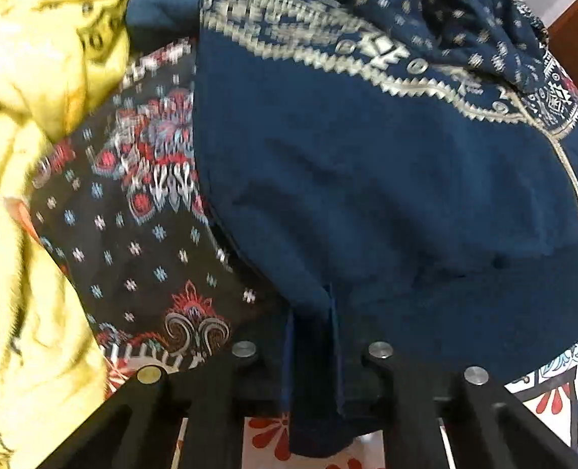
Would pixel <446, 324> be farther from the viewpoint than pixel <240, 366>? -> Yes
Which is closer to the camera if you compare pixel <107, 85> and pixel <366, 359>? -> Pixel <366, 359>
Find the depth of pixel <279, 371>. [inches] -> 2.9in
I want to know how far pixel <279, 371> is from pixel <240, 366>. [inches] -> 0.4in
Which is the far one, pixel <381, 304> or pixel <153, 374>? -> Pixel <381, 304>
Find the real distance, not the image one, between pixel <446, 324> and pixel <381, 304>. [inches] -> 1.4in
